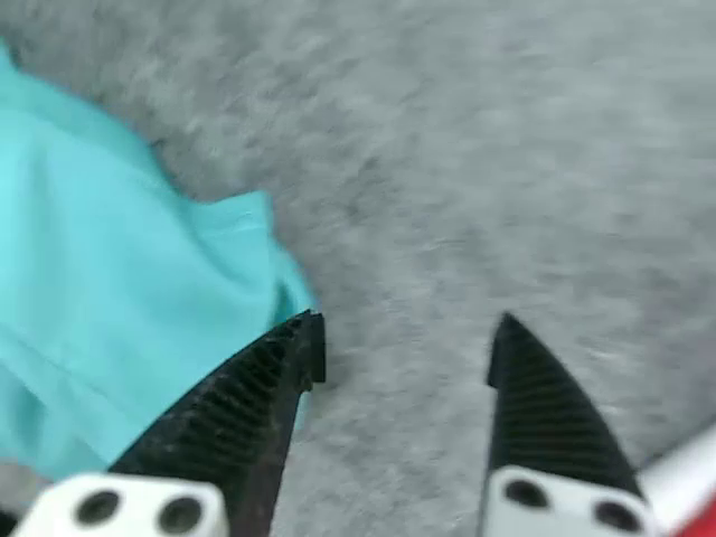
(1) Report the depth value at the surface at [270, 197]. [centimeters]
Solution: Approximately 18.3 cm.
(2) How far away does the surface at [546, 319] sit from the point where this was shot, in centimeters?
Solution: Approximately 19.9 cm.
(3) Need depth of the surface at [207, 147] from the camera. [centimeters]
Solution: Approximately 17.6 cm.
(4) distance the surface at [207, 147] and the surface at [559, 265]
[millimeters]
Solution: Approximately 135 mm.
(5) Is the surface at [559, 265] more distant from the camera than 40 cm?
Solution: No.
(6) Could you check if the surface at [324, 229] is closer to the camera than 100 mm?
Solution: No.
